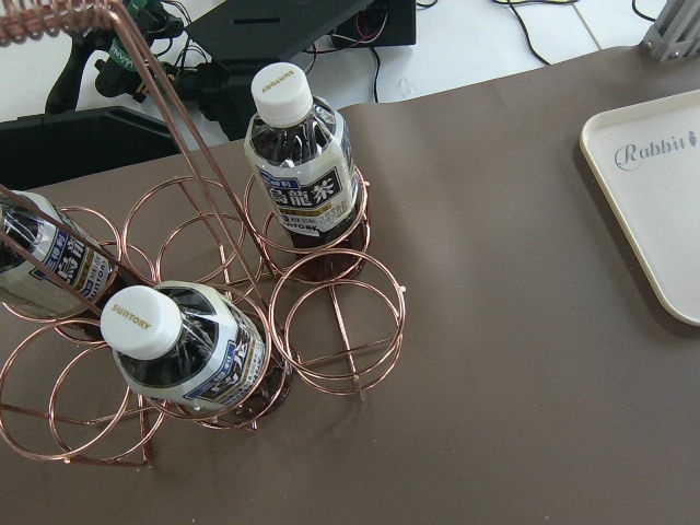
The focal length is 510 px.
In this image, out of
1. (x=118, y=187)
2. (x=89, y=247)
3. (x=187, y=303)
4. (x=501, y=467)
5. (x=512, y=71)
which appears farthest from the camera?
(x=512, y=71)

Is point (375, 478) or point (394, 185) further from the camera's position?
point (394, 185)

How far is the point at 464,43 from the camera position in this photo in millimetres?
684

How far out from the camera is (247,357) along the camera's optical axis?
0.29m

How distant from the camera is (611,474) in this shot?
38.0 centimetres

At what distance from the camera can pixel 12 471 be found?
0.40 m

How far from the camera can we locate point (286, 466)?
394 millimetres

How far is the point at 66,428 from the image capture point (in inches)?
16.35

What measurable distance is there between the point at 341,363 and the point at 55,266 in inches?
8.89

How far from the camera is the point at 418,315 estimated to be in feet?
1.43

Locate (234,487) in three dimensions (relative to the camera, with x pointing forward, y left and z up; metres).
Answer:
(0.391, 0.089, -0.170)

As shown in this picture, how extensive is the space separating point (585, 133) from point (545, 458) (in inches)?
11.85

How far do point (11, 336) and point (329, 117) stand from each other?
0.36 meters

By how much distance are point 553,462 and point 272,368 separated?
8.85 inches

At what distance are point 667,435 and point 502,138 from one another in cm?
29.6

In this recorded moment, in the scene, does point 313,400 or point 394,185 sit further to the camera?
point 394,185

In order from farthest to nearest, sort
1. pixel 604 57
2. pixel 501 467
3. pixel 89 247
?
pixel 604 57 > pixel 501 467 > pixel 89 247

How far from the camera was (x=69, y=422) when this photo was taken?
0.41 m

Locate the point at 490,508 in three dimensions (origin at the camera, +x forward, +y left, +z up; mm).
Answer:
(376, -103, -179)

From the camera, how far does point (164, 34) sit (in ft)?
1.96

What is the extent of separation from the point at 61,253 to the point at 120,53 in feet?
1.30

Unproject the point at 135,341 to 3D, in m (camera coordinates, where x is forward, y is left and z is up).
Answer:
(0.214, 0.091, -0.032)
